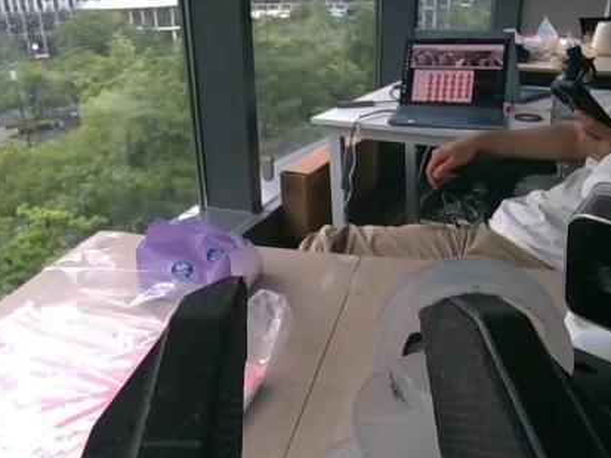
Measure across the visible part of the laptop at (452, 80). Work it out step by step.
Real span ~ 26.4 cm
Edge pixels: (402, 78), (507, 83)
Span in the image = sqrt((507 - 402)**2 + (83 - 78)**2) = 105 px
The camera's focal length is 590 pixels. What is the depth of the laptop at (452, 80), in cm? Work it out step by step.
Distance from the camera = focal length * real span / span in the image = 590 * 26.4 / 105 = 148.3 cm
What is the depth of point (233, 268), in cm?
62.7
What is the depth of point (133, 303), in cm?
57.5
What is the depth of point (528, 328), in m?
0.079
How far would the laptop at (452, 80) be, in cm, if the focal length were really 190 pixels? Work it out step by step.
Distance from the camera = focal length * real span / span in the image = 190 * 26.4 / 105 = 47.8 cm
